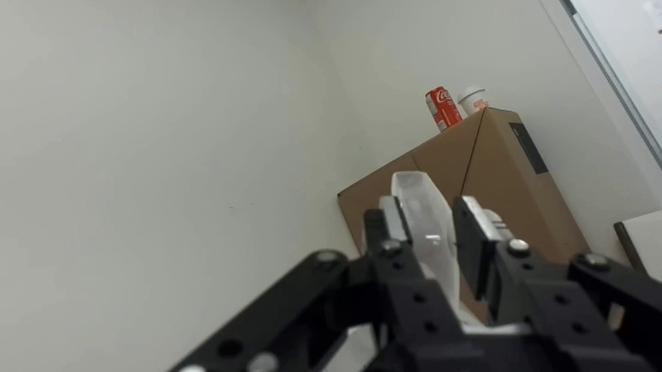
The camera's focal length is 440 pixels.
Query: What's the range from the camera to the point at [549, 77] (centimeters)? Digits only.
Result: 121.3
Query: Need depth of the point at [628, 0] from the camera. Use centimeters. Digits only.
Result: 180.8
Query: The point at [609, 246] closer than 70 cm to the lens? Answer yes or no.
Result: no
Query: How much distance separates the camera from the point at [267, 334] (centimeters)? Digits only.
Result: 9.4
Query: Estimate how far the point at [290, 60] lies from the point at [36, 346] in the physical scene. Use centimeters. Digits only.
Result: 112.1
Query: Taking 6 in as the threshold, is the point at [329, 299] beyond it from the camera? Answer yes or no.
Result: no
